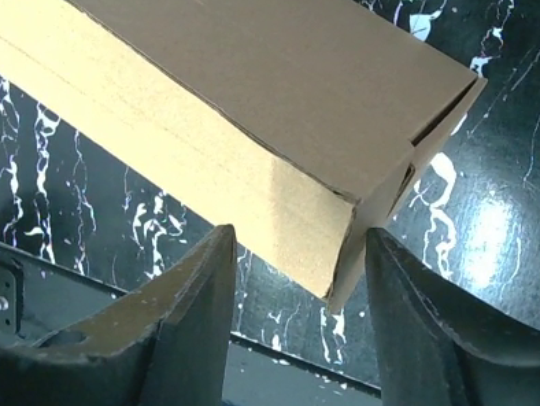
the cardboard located at (x=277, y=106) from gripper fingertips: 4.8 centimeters.
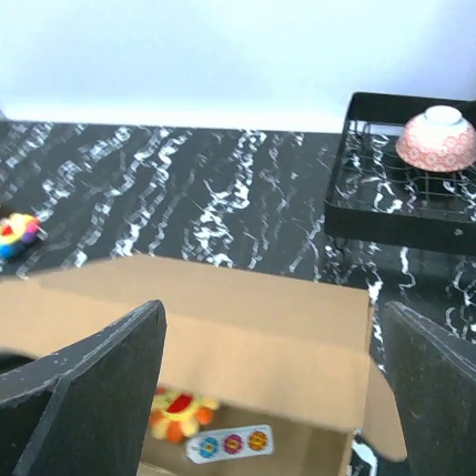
the plain paper box located at (x=245, y=361) from gripper fingertips: 9.2 centimeters.
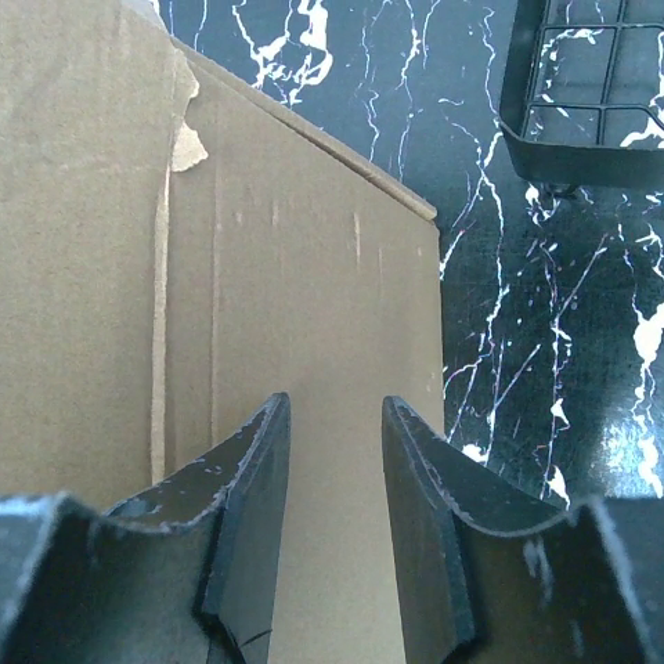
the cardboard located at (x=127, y=266) from gripper fingertips: 6.4 centimeters.
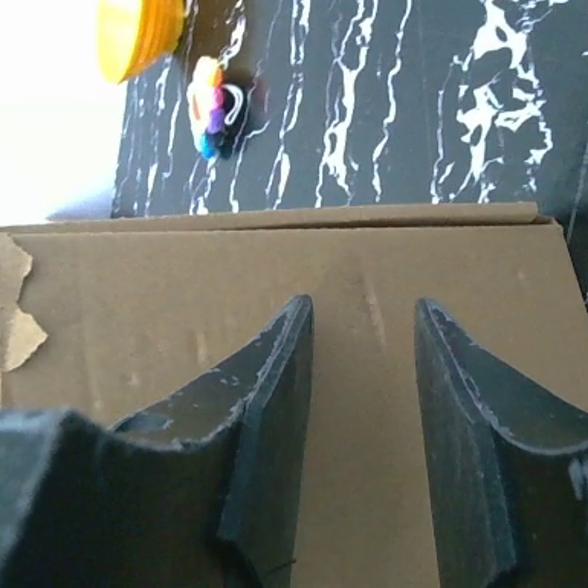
the cardboard located at (x=141, y=301) from gripper fingertips: 5.5 centimeters.
